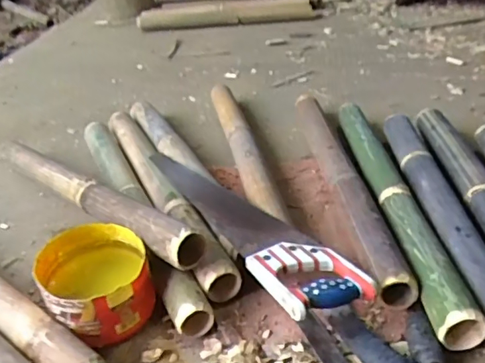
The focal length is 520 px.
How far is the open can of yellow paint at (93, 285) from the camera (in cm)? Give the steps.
Edges: (95, 223), (96, 347)
True size: about 17.8 cm
Size in pixels = sqrt((96 - 95)^2 + (347 - 223)^2) = 124 px
Distance = focal length * true size / size in pixels = 520 * 17.8 / 124 = 74.6 cm
